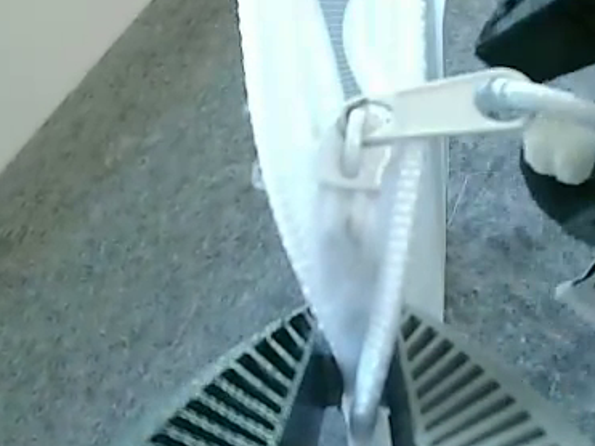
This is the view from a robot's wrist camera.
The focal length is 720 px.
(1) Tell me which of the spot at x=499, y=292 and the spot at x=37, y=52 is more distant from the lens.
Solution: That's the spot at x=37, y=52.
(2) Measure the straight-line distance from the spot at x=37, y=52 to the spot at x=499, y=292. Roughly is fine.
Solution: About 38 cm, straight-line.
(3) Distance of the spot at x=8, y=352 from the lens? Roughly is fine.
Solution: It's 39 cm away.
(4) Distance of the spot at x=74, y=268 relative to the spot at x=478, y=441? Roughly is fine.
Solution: About 33 cm.
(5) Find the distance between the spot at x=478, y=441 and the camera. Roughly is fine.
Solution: Roughly 9 cm from the viewpoint.
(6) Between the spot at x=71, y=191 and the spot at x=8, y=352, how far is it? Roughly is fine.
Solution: Roughly 9 cm.
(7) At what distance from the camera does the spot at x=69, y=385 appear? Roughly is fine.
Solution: 36 cm, roughly.
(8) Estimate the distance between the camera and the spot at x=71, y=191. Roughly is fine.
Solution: I'd estimate 42 cm.
